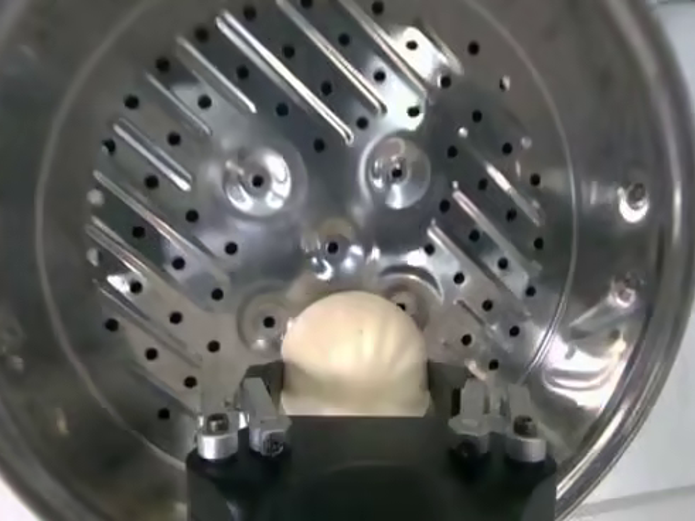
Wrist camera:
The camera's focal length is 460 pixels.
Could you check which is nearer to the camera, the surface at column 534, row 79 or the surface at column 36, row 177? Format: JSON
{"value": "surface at column 36, row 177"}
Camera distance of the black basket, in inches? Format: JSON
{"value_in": null}
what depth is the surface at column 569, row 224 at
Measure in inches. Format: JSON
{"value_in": 10.5}
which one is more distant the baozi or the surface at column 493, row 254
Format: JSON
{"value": "surface at column 493, row 254"}
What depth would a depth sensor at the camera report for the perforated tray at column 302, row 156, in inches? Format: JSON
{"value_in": 9.2}
